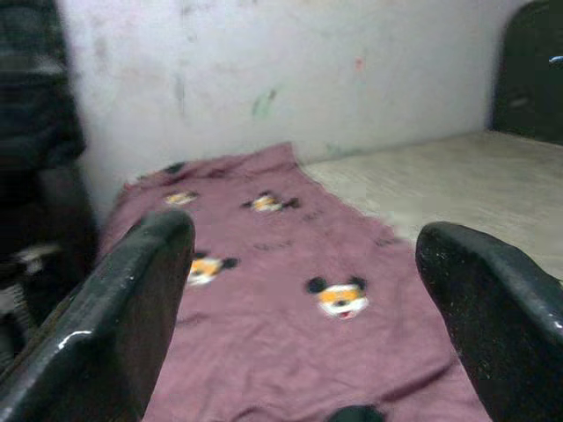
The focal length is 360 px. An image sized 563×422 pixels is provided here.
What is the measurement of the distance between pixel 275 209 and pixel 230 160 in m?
0.385

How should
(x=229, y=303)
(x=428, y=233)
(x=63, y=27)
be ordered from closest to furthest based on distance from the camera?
(x=428, y=233)
(x=229, y=303)
(x=63, y=27)

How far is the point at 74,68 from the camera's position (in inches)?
43.52

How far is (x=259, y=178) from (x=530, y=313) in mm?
1210

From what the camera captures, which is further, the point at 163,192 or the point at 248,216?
the point at 163,192

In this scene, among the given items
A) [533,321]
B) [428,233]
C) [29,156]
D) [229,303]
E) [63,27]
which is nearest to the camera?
[533,321]

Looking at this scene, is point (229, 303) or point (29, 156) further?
point (29, 156)

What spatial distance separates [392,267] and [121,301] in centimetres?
73.5

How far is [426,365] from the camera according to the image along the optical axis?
50.2 cm

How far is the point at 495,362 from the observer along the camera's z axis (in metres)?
0.071

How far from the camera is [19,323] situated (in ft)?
3.022

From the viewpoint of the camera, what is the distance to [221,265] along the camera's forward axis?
0.797 m

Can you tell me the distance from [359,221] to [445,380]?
19.61 inches

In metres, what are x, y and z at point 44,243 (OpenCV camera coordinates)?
(-0.628, 0.087, 0.930)

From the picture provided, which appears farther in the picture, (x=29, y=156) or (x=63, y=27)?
(x=63, y=27)

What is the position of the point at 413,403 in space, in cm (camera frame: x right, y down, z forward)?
(16.2, 24.2, 44.9)

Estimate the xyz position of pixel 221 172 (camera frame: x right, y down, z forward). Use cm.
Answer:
(-23.0, -13.7, 129.4)

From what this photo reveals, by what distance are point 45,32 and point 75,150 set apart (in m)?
0.408

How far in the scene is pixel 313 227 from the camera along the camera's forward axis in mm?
917

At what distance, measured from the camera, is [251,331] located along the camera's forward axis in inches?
24.15

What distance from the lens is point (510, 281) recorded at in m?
0.066

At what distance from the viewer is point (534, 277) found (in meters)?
0.066

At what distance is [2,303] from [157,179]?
0.549 metres
